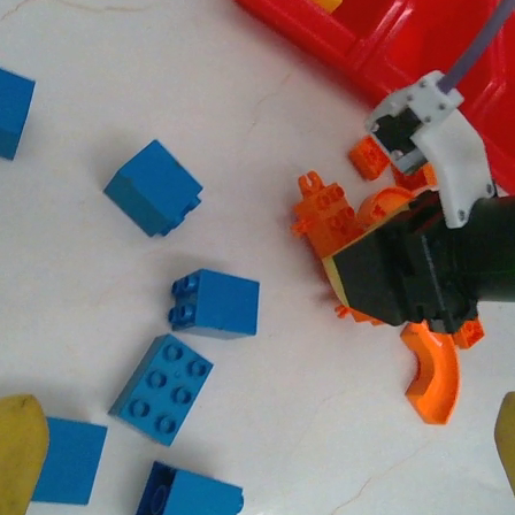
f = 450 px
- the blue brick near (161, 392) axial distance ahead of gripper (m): 0.11
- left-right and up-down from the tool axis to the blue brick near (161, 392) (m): left: 0.05, down: 0.09
